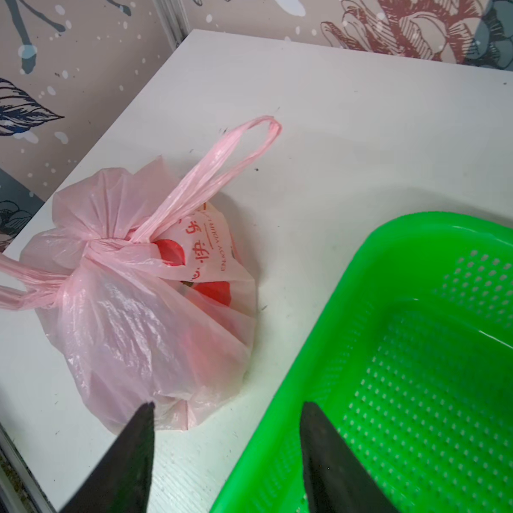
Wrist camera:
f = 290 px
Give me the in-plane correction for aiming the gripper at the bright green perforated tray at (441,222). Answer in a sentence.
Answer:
Shift it 0.166 metres to the right and 0.007 metres up.
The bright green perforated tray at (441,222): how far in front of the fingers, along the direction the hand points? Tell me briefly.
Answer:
0.150 metres along the approach axis.
